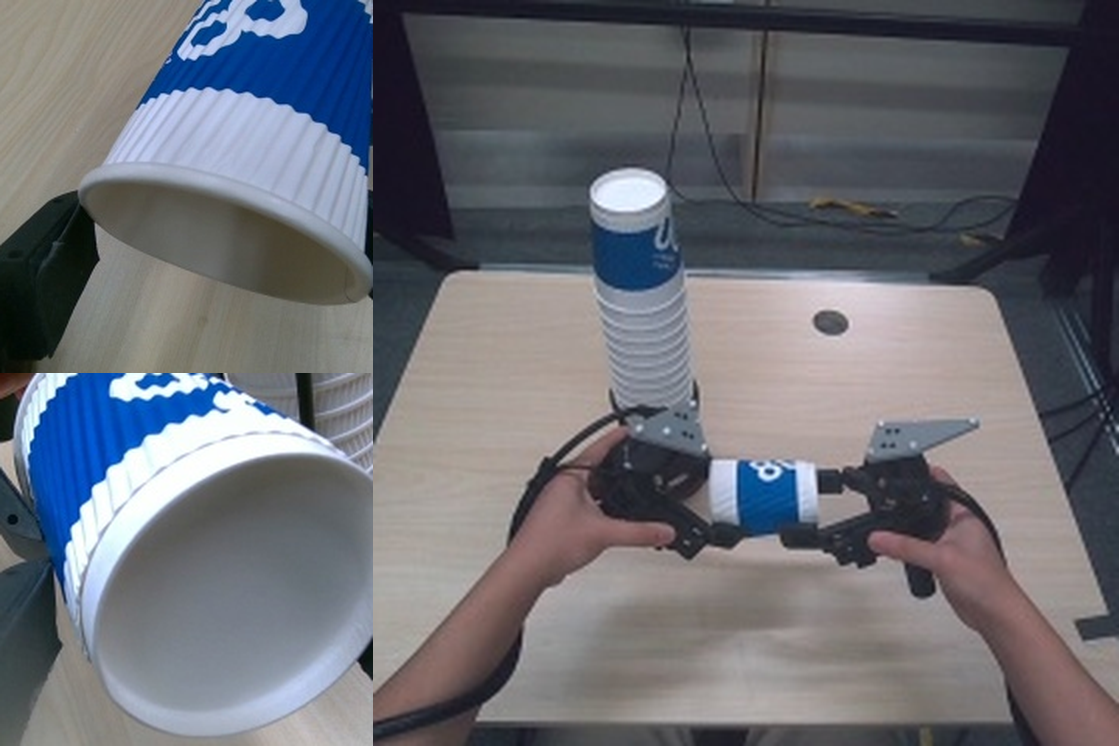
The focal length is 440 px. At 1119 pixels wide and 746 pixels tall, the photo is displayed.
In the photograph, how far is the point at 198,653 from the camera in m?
0.073

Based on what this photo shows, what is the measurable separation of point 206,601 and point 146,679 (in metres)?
0.016

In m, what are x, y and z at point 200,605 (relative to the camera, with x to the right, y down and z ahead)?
(0.002, 0.007, 0.069)

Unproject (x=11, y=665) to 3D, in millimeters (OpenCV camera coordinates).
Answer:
(-30, 18, 73)

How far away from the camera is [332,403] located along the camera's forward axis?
0.680ft

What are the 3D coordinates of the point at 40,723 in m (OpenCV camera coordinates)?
(-0.075, 0.084, 0.218)

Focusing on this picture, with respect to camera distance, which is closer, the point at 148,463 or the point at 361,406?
the point at 148,463

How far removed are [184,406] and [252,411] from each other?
0.011 m

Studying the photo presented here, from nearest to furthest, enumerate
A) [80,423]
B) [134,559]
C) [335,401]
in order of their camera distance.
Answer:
[134,559], [80,423], [335,401]

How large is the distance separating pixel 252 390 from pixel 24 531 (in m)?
0.146

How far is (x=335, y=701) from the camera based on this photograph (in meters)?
0.192

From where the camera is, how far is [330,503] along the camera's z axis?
6.7 cm

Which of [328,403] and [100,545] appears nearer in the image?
[100,545]

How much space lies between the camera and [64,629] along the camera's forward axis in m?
0.257

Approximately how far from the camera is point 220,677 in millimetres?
77

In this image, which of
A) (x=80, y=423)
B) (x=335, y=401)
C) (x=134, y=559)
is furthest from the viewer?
(x=335, y=401)

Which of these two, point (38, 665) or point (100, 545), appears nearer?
point (100, 545)

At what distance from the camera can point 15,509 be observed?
12.0cm

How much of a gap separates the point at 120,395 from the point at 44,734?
0.184 metres

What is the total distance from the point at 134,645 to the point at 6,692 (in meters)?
0.025

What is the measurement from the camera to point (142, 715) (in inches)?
2.82

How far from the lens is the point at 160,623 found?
6.8 cm

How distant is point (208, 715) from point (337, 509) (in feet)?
0.139
